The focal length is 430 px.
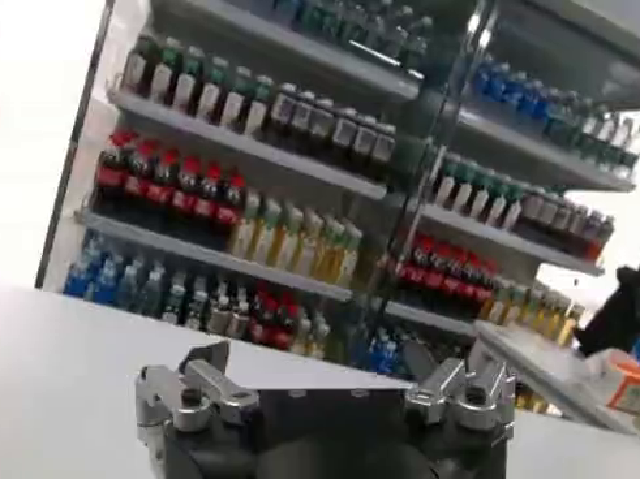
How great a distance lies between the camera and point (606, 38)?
1503mm

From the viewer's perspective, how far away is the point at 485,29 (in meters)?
1.32

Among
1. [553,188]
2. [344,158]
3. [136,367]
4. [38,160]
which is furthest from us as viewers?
[553,188]

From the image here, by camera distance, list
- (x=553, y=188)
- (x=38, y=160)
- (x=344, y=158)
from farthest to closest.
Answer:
1. (x=553, y=188)
2. (x=38, y=160)
3. (x=344, y=158)

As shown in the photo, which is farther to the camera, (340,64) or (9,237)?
(9,237)

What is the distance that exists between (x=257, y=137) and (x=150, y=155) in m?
0.33

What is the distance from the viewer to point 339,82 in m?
1.47

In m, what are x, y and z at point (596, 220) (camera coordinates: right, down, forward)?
(1.055, -0.072, 1.704)

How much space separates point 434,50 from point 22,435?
4.858ft

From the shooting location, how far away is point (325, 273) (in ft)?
4.72

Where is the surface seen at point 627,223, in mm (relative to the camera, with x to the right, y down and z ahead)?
(1680, -89, 2445)

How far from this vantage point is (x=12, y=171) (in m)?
1.68

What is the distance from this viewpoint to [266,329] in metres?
1.40

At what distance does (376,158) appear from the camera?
4.729ft

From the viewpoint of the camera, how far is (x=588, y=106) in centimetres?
170.0

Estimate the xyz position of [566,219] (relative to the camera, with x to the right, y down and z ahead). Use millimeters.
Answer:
(923, -76, 1668)

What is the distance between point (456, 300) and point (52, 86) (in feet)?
5.84

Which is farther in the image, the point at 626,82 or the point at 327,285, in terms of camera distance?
the point at 626,82

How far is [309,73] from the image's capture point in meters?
1.49

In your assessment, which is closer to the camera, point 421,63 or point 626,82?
point 421,63

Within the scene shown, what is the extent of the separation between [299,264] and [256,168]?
44.7 cm

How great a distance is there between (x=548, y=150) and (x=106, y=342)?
1597mm

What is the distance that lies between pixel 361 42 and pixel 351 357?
1.02 metres
